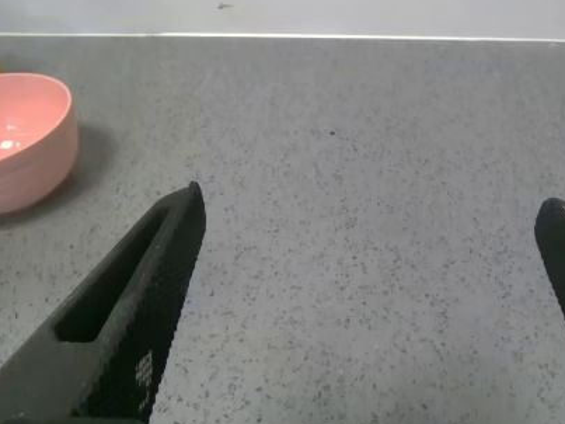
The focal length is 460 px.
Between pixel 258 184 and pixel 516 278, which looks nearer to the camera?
pixel 516 278

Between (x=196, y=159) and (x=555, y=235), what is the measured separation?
374mm

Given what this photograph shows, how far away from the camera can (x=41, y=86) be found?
428mm

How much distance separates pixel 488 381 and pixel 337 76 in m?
0.397

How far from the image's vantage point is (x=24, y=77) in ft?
1.418

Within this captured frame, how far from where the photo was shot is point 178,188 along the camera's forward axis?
411 millimetres

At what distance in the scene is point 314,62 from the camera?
57.6cm

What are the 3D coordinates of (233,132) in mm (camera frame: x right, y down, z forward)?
(-48, -80, 473)

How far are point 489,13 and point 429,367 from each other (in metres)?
0.505

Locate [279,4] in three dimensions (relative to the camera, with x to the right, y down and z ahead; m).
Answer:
(-0.002, -0.273, 0.612)

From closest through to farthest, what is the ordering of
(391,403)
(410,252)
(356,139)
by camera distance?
(391,403), (410,252), (356,139)

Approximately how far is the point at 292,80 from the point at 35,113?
0.872 ft

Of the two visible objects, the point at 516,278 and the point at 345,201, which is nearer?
the point at 516,278

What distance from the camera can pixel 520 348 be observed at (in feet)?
0.877

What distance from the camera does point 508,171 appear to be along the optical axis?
393 millimetres

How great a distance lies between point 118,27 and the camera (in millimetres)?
665

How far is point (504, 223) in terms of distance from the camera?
0.347m

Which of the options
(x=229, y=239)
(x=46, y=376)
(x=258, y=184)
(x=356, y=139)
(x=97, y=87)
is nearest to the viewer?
(x=46, y=376)

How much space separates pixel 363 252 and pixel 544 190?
0.175m

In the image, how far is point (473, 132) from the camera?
44.1 centimetres

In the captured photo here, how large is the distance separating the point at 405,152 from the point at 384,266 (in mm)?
145

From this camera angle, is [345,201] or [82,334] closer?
[82,334]

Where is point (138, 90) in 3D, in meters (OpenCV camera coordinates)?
(-0.165, -0.140, 0.552)
